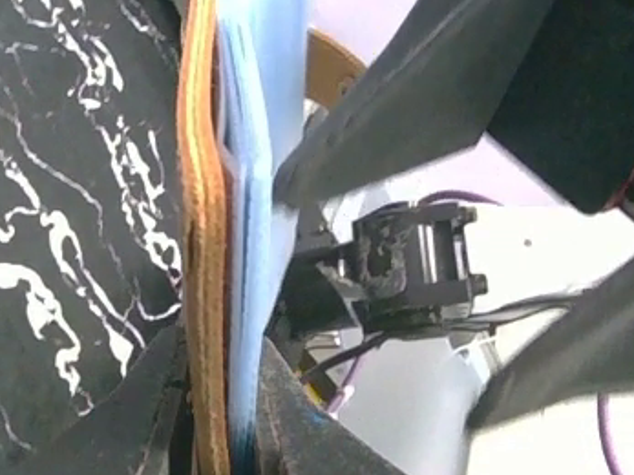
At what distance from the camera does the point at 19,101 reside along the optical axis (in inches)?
16.07

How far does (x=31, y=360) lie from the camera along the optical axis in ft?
1.24

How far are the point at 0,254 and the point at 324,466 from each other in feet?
1.09

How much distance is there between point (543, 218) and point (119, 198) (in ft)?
0.88

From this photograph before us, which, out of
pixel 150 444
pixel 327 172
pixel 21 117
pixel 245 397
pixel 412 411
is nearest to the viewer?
pixel 150 444

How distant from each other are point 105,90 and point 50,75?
4.4 cm

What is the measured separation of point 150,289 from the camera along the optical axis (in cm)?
47.2

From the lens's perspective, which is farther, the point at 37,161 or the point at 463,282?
the point at 463,282

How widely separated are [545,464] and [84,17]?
637 millimetres

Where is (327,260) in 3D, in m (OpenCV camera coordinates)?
(0.006, 0.017, 0.579)

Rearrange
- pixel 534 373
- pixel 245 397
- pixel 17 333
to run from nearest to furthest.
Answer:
pixel 245 397 < pixel 534 373 < pixel 17 333

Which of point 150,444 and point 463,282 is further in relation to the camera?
point 463,282

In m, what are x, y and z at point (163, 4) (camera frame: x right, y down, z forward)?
(-0.108, -0.162, 0.545)

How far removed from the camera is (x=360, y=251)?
541 mm

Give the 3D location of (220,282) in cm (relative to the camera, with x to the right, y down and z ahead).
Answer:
(-1.3, 0.6, 10.1)

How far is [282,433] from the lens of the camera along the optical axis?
0.09 metres

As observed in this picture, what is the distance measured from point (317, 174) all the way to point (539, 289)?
35.9 cm

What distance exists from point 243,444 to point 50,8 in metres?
0.40

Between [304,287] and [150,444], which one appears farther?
[304,287]

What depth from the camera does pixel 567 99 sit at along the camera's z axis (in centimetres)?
20.9

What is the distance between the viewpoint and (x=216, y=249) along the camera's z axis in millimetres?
100

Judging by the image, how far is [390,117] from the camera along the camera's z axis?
0.603 ft

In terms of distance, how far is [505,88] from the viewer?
21.0cm
